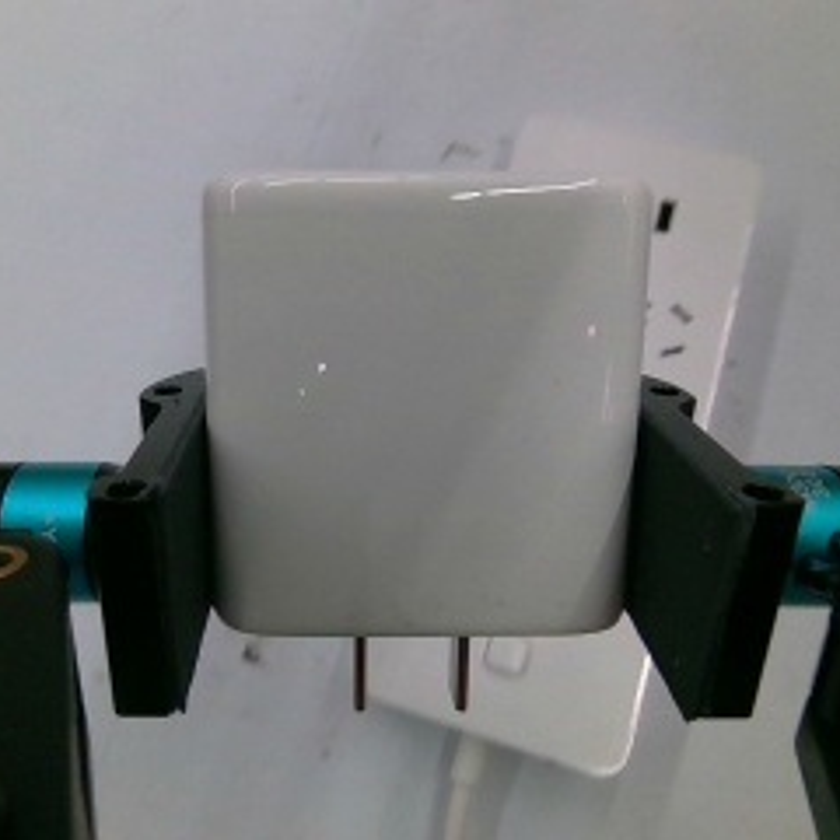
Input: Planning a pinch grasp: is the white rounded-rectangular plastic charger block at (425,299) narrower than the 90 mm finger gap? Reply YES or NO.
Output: YES.
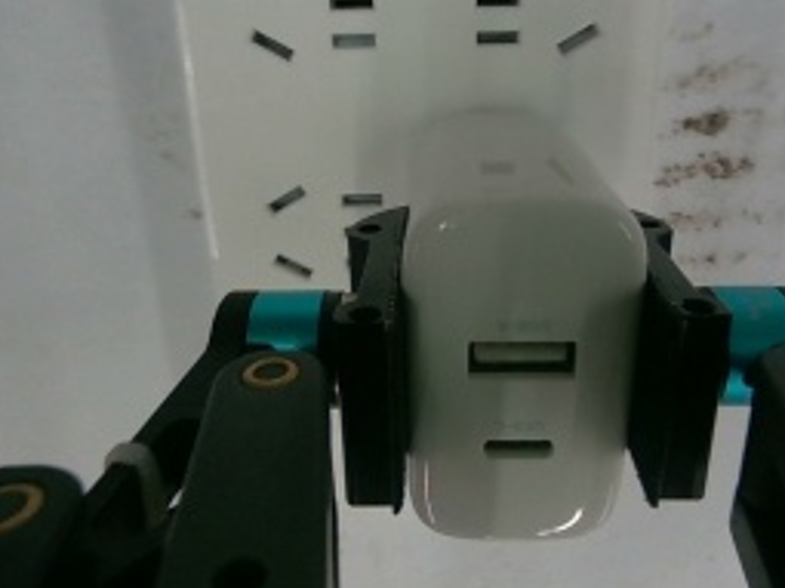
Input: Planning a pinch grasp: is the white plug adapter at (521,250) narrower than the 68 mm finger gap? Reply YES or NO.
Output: YES.
